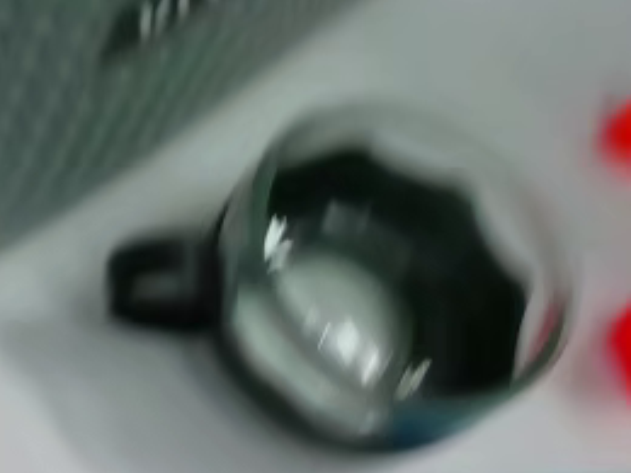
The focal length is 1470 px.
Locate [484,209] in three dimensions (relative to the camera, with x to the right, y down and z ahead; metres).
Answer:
(0.039, -0.006, 0.355)

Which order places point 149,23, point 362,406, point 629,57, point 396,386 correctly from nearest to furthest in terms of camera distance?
point 149,23, point 362,406, point 396,386, point 629,57

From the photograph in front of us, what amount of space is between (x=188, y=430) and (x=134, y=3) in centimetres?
12.1

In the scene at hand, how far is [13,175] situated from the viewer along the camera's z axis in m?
0.278

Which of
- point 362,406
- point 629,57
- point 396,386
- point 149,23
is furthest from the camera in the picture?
point 629,57

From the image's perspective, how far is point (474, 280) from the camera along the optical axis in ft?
1.156

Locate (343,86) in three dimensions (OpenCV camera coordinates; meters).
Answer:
(0.008, -0.040, 0.393)

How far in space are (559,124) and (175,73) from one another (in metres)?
0.153

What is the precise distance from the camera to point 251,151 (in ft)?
1.220

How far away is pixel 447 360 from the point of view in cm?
35.0

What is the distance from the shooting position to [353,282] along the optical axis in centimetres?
36.4

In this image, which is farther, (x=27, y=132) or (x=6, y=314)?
(x=6, y=314)

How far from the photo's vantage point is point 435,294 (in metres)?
0.358

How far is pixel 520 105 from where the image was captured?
1.355ft

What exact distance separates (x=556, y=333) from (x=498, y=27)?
117 mm

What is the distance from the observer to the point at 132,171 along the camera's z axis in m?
0.355

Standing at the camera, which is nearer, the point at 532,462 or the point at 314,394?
the point at 314,394

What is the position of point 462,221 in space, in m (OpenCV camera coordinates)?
(0.034, -0.004, 0.354)

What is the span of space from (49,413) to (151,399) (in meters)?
0.024

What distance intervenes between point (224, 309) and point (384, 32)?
12.5cm

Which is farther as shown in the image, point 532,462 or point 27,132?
point 532,462

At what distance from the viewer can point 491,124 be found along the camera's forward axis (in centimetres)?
40.6

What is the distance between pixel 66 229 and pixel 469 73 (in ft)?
0.424
